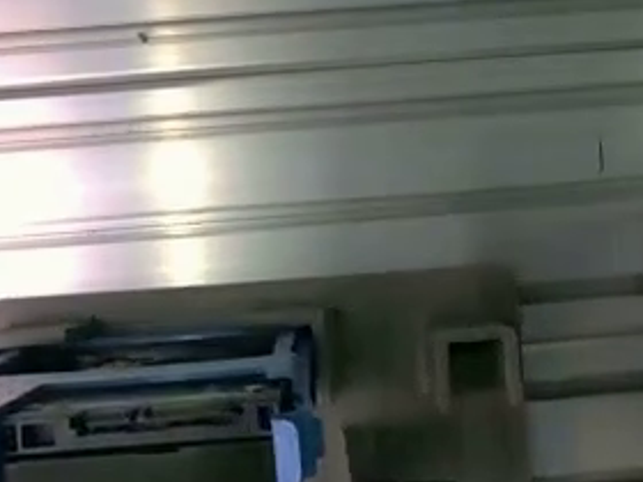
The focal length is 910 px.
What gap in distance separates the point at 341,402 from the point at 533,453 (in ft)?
0.269

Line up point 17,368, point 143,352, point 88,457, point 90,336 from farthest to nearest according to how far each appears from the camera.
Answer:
point 90,336
point 143,352
point 17,368
point 88,457

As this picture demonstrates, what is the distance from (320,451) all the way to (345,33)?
20.4 cm

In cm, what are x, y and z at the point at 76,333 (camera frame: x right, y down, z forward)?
(-9.2, 3.5, 35.0)

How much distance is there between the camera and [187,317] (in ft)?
1.214

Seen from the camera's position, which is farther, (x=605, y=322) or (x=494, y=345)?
(x=605, y=322)

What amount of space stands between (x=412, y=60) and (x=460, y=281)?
93mm

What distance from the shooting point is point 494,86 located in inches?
14.67

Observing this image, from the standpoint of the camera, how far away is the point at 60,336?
1.126ft

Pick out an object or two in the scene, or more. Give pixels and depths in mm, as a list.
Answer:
- tray (421,324): 370 mm
- disk (97,418): 222 mm

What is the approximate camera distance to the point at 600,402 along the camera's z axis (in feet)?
1.232

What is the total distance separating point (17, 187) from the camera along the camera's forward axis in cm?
37.6

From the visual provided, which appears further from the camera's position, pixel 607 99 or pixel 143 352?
pixel 607 99

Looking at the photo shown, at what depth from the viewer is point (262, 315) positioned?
368 millimetres

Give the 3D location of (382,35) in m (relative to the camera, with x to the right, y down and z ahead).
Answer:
(0.025, -0.085, 0.372)

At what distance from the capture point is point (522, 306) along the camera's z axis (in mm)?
375

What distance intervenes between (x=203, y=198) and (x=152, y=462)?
0.557 ft

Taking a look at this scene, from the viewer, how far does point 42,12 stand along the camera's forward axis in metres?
0.373
